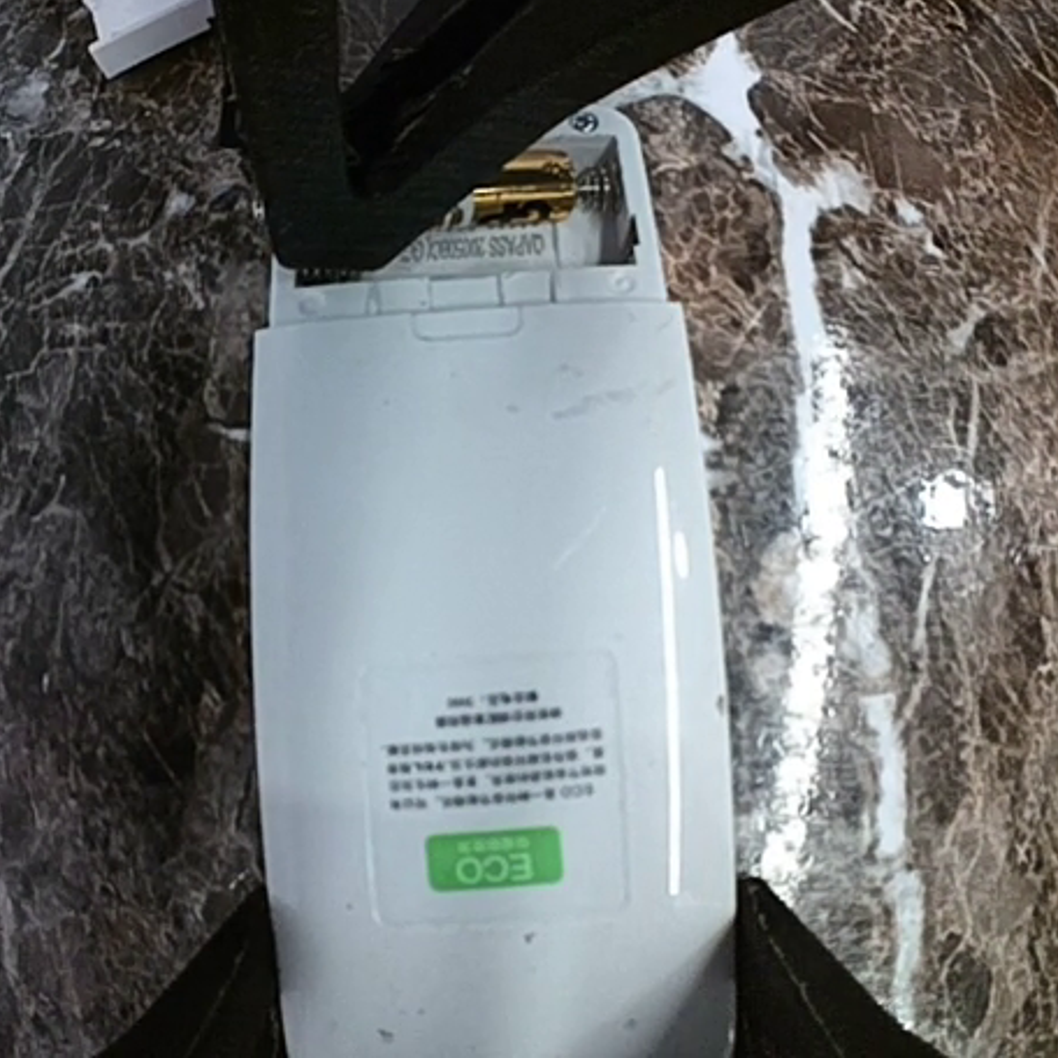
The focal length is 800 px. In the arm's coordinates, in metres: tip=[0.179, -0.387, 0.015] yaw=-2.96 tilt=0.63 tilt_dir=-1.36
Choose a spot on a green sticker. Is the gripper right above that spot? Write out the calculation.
Green sticker: pixel (509, 859)
Spot straight below the gripper: (512, 925)
Offset right in the image ≈ 0.000 m
Offset up in the image ≈ 0.013 m
Image right, in the arm's axes = (cos(yaw), sin(yaw)) = (cos(-2.96), sin(-2.96)) = (-0.984, -0.181)
Image up, in the arm's axes = (-sin(yaw), cos(yaw)) = (0.181, -0.984)
Move = offset right · image right + offset up · image up = 0.000 · (-0.984, -0.181) + 0.013 · (0.181, -0.984) = (0.002, -0.013) m
Target = tip + move = (0.179, -0.387) + (0.002, -0.013) = (0.181, -0.400) m
Length of the move = √(0.002² + (-0.013)²) = 0.013 m
Lined up (within 0.02 m)? 0.013 < 0.02, so yes
